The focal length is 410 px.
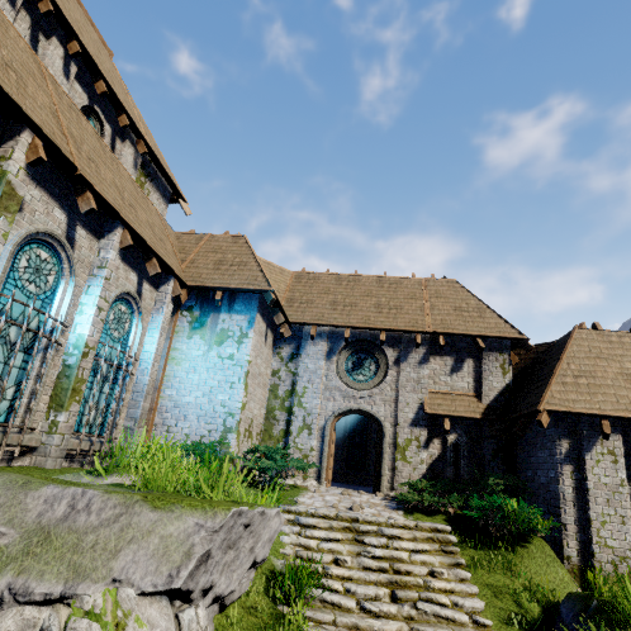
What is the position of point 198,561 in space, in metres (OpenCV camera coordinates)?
(-1.11, 2.34, 3.73)

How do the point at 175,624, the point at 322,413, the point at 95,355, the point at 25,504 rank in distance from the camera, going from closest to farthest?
the point at 175,624, the point at 25,504, the point at 95,355, the point at 322,413

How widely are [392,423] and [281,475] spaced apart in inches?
183

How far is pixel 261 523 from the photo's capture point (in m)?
5.05

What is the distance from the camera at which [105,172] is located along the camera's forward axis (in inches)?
420

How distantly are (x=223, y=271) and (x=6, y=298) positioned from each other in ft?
24.2

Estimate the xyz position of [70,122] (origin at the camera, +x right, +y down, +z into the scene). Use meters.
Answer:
(-5.86, -4.59, 9.79)

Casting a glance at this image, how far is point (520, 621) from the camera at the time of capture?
8185mm

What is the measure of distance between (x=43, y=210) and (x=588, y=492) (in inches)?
570

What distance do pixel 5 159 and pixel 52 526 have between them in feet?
21.0

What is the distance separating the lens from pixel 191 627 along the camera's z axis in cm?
357

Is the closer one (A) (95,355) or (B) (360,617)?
(B) (360,617)

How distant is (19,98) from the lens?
7.35 metres

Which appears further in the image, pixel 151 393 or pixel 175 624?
pixel 151 393

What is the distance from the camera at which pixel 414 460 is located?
13.9 meters

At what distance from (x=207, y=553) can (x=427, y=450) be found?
1172cm

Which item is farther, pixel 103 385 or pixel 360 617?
pixel 103 385

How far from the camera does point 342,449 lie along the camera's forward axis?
19438 millimetres

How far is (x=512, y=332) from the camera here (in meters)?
15.0

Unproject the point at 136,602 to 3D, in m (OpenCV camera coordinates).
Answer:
(-1.55, 2.49, 3.38)

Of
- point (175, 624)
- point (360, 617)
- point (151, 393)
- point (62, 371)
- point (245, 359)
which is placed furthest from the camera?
point (245, 359)

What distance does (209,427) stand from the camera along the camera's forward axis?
12266mm

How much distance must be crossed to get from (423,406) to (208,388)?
7.59 meters
